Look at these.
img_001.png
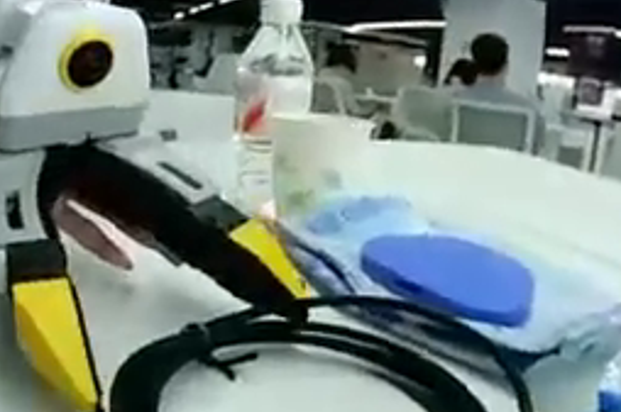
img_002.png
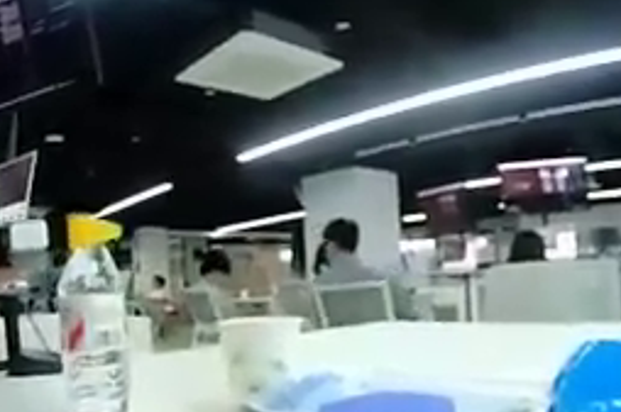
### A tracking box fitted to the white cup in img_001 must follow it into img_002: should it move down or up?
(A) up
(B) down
B

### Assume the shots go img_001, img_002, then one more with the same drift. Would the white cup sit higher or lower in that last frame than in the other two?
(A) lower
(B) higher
A

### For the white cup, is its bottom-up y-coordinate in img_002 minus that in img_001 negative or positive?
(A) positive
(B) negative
B

